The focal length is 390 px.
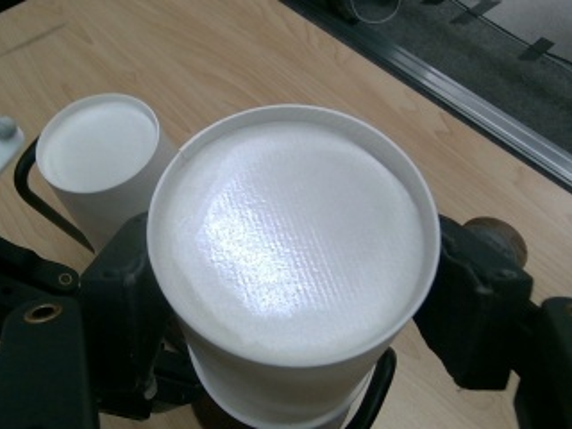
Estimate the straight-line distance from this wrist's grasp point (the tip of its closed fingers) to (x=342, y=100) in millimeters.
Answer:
290

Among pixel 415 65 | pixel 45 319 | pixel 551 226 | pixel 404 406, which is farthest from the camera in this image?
pixel 415 65

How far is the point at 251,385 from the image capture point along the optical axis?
7.5cm

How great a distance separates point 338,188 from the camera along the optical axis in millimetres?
82

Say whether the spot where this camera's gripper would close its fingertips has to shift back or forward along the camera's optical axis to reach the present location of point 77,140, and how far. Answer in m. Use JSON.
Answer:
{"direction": "forward", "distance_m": 0.050}

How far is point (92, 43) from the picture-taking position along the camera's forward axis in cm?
40.9

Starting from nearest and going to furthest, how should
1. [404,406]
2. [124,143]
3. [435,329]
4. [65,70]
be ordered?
[435,329] < [124,143] < [404,406] < [65,70]

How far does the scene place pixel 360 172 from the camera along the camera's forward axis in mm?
83

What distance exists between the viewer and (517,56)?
132.7cm

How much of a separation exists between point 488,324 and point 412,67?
1358 mm

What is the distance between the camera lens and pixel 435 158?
34.4cm

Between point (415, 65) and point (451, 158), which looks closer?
point (451, 158)

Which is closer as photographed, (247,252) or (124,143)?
(247,252)

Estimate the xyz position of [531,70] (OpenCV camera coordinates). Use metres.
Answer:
(0.779, -0.459, 1.296)

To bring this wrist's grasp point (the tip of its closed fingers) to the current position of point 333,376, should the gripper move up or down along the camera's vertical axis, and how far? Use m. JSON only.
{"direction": "down", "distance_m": 0.023}

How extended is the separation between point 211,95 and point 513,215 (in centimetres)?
28.3

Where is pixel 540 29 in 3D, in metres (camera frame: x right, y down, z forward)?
(0.859, -0.628, 1.381)

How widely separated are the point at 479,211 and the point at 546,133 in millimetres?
1065

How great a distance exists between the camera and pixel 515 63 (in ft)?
4.295

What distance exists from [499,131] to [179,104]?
1.059 metres

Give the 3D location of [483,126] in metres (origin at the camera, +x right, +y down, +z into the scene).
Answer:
(0.571, -0.257, 1.173)

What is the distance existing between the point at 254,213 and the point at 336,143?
0.080 feet

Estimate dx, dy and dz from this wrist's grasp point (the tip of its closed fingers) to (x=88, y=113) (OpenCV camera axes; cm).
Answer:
(-9.0, -5.3, 5.8)

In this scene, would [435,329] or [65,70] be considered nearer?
[435,329]

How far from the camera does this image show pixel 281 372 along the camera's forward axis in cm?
6.6

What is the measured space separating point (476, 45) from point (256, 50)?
1217 mm

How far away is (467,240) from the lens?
84 millimetres
